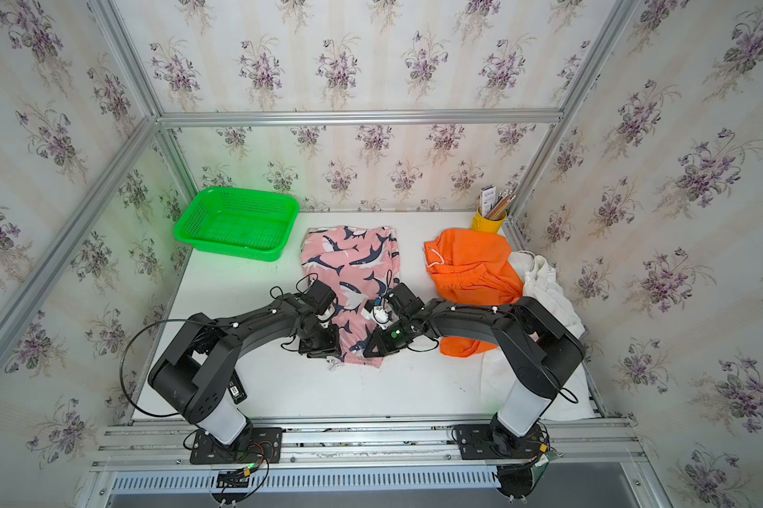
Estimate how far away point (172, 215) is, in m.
1.081
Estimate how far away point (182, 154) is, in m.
1.076
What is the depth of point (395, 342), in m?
0.794
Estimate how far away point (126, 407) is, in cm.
83.5
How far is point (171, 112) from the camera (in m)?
0.956
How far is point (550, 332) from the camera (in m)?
0.498
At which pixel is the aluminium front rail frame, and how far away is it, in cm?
(141, 461), 73.0 cm
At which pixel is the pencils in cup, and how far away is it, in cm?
(493, 205), 109.0 cm
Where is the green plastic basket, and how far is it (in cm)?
(246, 224), 118.7 cm
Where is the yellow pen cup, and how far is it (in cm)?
(479, 222), 108.3 cm
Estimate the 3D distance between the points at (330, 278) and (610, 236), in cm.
77.1
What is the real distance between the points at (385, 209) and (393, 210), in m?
0.032
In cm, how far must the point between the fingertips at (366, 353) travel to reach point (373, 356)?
4.0
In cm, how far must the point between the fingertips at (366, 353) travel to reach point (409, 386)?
13.5
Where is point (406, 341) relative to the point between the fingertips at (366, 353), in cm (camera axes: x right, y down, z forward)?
9.1, -5.8, -8.6
